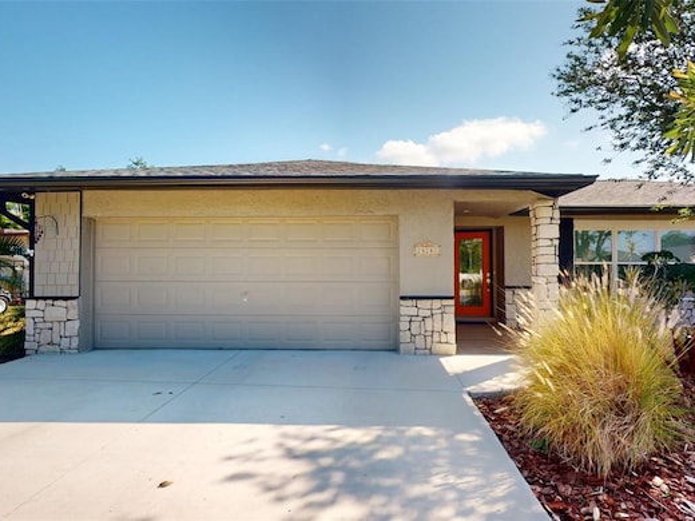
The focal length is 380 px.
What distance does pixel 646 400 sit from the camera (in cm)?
297

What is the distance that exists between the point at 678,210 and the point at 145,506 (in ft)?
39.1

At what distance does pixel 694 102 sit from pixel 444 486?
3275 millimetres

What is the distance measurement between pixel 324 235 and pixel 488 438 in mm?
4570

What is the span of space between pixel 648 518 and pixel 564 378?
1006 mm

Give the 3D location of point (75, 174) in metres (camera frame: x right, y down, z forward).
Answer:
(-4.86, -1.54, 6.76)

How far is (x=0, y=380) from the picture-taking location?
525 centimetres

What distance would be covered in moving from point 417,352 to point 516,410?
9.80 feet

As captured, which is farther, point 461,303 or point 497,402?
point 461,303

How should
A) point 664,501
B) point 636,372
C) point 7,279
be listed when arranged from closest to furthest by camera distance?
1. point 664,501
2. point 636,372
3. point 7,279

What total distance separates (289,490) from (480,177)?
16.7ft

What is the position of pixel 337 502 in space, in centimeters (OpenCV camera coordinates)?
(-6, 156, 244)

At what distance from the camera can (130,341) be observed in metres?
7.13

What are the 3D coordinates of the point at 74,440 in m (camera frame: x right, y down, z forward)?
(-2.45, 1.61, 3.39)

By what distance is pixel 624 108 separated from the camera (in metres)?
7.16

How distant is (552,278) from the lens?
6.74 m

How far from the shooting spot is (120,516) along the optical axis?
7.60ft

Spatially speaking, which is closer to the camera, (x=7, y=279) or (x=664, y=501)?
(x=664, y=501)

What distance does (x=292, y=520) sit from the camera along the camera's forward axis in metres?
2.27

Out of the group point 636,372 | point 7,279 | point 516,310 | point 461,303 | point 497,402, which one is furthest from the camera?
point 461,303

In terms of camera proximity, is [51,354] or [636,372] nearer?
[636,372]

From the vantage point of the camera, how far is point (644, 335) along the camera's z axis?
3260 millimetres

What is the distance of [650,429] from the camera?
291cm
